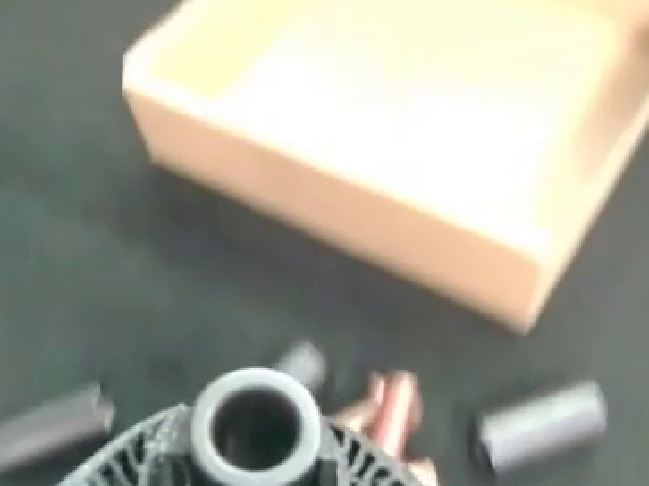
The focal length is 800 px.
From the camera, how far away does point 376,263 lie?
277 mm

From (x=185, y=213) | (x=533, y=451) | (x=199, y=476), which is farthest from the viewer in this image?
(x=185, y=213)

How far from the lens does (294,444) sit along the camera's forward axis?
0.125 m

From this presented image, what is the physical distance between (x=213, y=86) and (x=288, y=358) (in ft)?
0.407

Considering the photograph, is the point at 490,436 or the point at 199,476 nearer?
the point at 199,476

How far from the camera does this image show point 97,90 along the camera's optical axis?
33.2 centimetres

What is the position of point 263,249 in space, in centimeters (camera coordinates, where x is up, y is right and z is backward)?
(-0.2, -2.1, -28.3)

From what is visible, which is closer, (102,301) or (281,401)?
(281,401)

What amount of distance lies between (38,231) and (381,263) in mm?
126

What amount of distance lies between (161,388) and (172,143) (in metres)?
0.092

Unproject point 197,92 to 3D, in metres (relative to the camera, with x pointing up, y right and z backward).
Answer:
(0.057, -0.048, -0.309)

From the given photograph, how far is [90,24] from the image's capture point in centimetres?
35.5

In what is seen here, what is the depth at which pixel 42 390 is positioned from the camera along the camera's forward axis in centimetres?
25.5

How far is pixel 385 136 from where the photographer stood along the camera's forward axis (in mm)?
309

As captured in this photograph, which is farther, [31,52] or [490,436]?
[31,52]

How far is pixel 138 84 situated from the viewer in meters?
0.277

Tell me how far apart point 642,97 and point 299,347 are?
166mm

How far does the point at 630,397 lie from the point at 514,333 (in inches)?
1.53

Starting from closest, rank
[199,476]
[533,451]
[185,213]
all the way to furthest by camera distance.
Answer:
[199,476] → [533,451] → [185,213]

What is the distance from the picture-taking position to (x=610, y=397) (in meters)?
0.243

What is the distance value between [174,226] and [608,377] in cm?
15.5

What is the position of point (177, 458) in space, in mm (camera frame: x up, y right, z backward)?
(-32, -22, -116)

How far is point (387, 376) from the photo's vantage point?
0.825 feet
